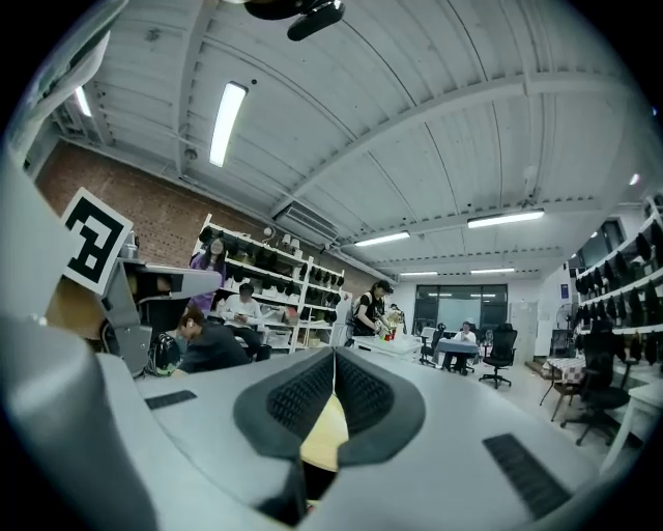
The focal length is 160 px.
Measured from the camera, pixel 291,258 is 2.97 metres away.
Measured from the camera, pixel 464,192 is 1.76 metres away.
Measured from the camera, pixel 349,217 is 3.16 metres away.
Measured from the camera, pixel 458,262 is 3.63 metres away.
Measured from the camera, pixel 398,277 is 5.43 metres away.
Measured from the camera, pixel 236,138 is 1.55 metres away.
